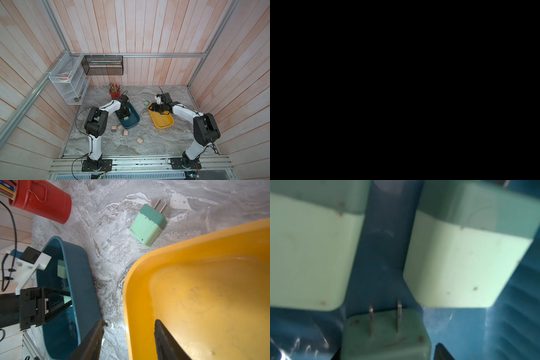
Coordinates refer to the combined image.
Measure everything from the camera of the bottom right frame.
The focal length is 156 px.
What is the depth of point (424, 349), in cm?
7.3
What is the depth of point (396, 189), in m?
0.066
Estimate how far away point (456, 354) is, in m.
0.128
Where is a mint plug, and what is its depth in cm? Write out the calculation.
Pixel: (385, 359)
Edges: (341, 350), (430, 350)
Size in pixels = 430 − 341 = 89 px
True size ≈ 4.2 cm
Depth = focal length × true size / size in pixels = 156 × 4.2 / 89 = 7.4 cm
